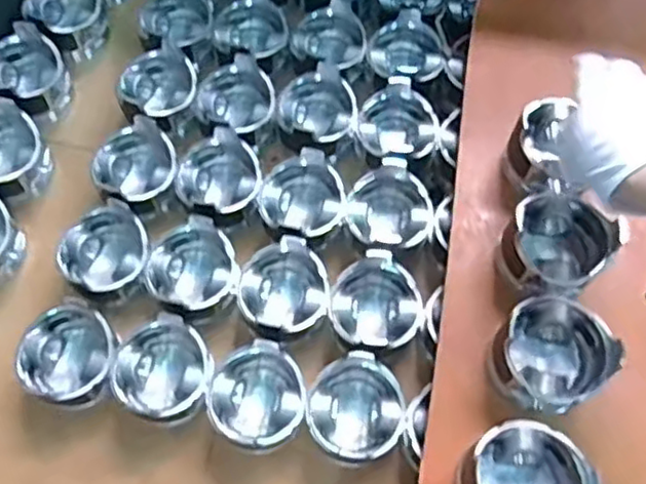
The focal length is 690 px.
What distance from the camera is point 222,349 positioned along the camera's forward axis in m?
0.685

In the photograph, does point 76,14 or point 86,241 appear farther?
point 76,14

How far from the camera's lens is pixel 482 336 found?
1.957 ft

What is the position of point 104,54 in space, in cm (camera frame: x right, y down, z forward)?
(-26.9, -23.0, 84.5)

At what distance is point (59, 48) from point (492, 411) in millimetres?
600

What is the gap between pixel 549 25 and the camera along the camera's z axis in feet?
2.476

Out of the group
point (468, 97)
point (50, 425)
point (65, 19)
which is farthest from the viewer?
point (65, 19)

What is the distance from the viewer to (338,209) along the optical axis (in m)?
0.688

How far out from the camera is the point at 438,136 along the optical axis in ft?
2.385

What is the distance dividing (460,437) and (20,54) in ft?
2.021

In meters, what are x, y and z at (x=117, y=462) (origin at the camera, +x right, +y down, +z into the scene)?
(-0.188, 0.202, 0.628)

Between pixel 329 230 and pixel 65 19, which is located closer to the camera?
pixel 329 230

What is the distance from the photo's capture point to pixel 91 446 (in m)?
0.630

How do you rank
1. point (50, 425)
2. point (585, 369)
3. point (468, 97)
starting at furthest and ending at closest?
point (468, 97) → point (50, 425) → point (585, 369)

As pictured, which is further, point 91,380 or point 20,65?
point 20,65

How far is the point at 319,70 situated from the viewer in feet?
2.388

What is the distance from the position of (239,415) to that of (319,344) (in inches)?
4.20

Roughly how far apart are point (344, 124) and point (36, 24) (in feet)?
1.164

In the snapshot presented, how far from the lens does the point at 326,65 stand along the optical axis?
0.726 meters

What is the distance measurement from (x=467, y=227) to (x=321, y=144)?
6.76 inches

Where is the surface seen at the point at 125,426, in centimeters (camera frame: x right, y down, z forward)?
(-18.2, 17.0, 63.3)

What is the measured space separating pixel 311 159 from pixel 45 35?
0.337 meters

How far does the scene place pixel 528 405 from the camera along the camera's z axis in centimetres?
56.0
